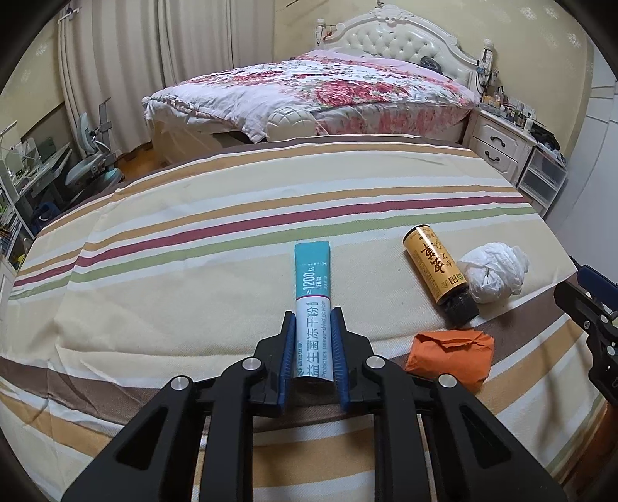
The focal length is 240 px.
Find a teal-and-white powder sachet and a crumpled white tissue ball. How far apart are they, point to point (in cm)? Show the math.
Teal-and-white powder sachet: at (313, 293), depth: about 12.5 cm
Crumpled white tissue ball: at (494, 270), depth: about 11.6 cm
Gap in the image plane: about 11.4 cm
Depth gap = 12.5 - 11.6 = 0.9 cm
Straight-line distance = sqrt(gap in the image plane^2 + depth gap^2) = sqrt(11.4^2 + 0.9^2) = 11.4 cm
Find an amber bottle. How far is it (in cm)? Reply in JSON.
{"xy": [436, 270], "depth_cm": 12.9}
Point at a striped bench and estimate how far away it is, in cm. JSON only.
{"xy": [231, 216], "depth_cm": 18.4}
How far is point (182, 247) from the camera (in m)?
0.163
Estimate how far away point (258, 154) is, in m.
0.252
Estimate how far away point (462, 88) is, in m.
1.020
